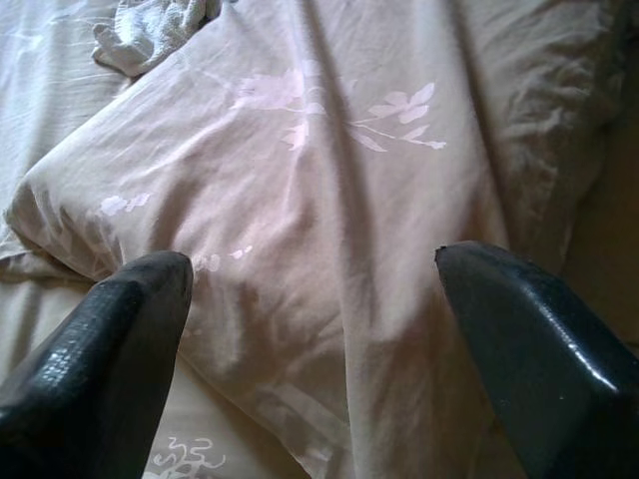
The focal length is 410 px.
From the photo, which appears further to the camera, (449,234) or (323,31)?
(323,31)

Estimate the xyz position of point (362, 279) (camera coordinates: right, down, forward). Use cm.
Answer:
(1.5, 1.6, 13.6)

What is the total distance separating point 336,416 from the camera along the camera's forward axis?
135 millimetres

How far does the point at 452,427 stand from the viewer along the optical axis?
124 mm

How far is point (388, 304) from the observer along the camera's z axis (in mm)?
129

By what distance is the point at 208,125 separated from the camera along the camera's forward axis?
19.9cm

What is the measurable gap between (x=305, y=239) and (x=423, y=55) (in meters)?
0.12

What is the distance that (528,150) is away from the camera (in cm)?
16.7

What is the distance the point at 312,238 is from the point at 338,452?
7.6 centimetres

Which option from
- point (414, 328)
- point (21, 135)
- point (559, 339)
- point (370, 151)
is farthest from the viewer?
point (21, 135)

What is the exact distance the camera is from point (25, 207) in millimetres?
219

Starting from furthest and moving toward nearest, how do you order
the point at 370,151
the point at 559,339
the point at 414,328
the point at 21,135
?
1. the point at 21,135
2. the point at 370,151
3. the point at 414,328
4. the point at 559,339

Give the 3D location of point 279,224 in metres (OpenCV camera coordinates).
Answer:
(-0.016, -0.004, 0.156)

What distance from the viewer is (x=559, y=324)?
0.06m

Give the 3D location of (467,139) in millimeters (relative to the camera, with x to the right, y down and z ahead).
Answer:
(62, -39, 165)

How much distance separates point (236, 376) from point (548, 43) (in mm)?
215

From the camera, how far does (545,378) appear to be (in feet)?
0.21

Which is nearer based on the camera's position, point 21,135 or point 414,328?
point 414,328

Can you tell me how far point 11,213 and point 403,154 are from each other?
0.23 meters

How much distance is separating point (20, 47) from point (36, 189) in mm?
273

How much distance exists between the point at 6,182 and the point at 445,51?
313 millimetres

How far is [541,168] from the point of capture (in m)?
0.17

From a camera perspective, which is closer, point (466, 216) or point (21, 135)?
point (466, 216)
